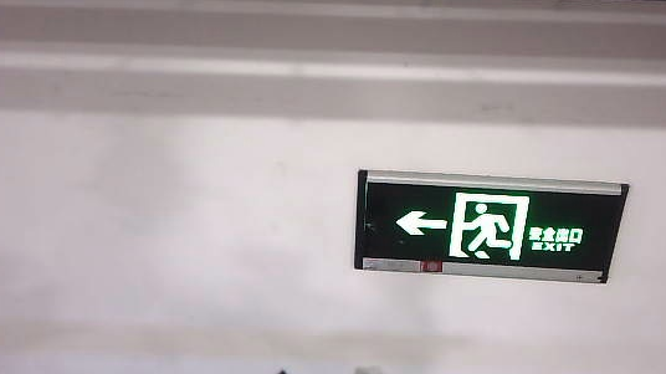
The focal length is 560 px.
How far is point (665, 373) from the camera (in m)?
0.905
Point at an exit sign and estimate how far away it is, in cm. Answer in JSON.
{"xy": [549, 229], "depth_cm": 81.1}
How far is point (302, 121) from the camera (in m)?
0.753
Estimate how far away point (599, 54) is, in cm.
70.0
